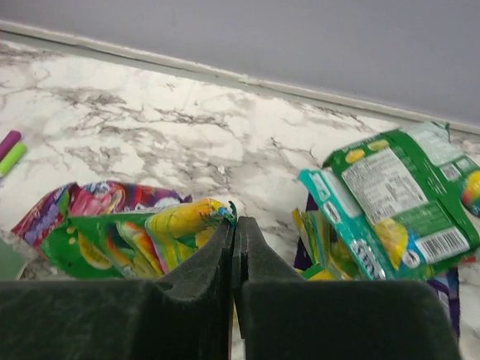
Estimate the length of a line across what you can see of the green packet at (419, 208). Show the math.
Real span: about 12.8 cm
Opposite edges: (372, 137), (456, 263)
Apparent span = sqrt((456 - 372)^2 + (263 - 137)^2) = 151 px
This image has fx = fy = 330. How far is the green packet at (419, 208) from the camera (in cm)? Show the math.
Depth = focal length * real span / apparent span = 330 * 12.8 / 151 = 28.0 cm
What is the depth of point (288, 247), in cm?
35.4
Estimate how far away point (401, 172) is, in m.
0.273
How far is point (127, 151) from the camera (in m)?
0.401
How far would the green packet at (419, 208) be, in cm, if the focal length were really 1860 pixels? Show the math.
Depth = focal length * real span / apparent span = 1860 * 12.8 / 151 = 157.7 cm
